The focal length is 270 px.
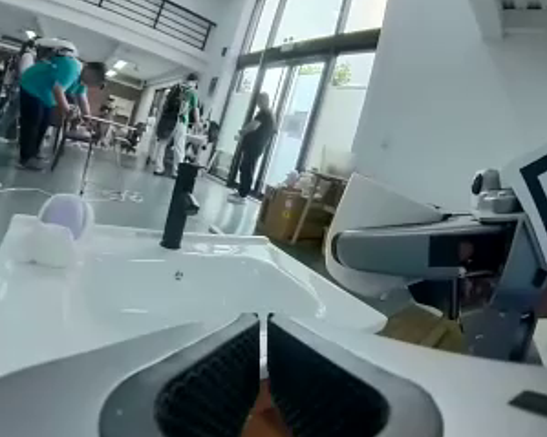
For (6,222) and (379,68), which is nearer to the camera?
(6,222)

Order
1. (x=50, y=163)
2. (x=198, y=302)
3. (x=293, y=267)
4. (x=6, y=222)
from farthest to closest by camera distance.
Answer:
(x=50, y=163)
(x=6, y=222)
(x=293, y=267)
(x=198, y=302)

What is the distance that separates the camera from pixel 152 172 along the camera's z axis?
4.072 m

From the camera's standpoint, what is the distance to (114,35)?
431.1 cm

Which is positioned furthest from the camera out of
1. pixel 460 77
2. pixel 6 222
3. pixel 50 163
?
pixel 50 163

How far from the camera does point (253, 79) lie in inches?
184.66

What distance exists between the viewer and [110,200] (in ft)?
7.101

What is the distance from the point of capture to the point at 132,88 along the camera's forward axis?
21.330ft

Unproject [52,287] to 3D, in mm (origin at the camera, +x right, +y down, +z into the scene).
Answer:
(-283, 99, 299)

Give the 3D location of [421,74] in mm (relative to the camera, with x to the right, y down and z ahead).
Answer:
(1498, -1391, 2342)

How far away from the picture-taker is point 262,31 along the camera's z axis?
4.684 metres

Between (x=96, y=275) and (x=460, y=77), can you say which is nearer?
(x=96, y=275)

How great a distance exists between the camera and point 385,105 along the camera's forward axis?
8.665 ft

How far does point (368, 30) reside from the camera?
296.5 cm

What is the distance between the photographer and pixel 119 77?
617.5 centimetres

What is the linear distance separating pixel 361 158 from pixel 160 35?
499.0 cm

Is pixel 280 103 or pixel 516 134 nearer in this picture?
pixel 516 134

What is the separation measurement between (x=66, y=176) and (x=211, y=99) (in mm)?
3611

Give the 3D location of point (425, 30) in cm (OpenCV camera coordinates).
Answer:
(160.6, -188.6, 226.2)

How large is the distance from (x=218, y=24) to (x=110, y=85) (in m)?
3.389

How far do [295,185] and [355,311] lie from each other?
2.318 m

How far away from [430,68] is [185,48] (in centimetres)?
506.9

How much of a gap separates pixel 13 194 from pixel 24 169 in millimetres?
838
